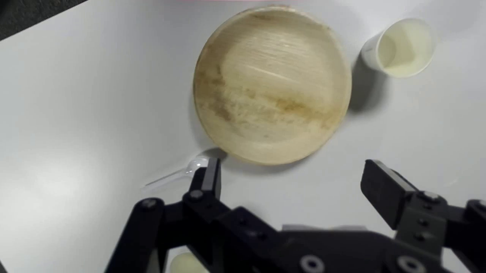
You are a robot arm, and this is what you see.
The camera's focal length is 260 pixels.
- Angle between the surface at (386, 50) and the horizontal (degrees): 2
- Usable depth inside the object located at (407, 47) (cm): 7.8
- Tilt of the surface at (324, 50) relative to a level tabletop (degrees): 27
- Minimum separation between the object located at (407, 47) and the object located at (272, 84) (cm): 2.5
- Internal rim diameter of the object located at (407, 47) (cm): 7.2
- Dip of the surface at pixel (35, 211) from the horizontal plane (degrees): 0
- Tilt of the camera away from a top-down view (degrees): 15
